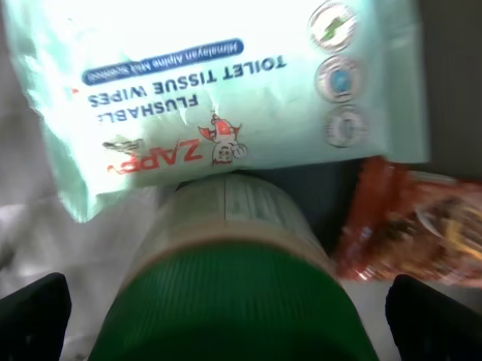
If objects are stored in an array ordered by image column, with index 0 at the left, which gets the last index: the red wrapper or the pale green packet at pixel (189, 83)?
The red wrapper.
Sweeping the red wrapper away from the pale green packet at pixel (189, 83) means moving it which way in the image, right or left?
Right.
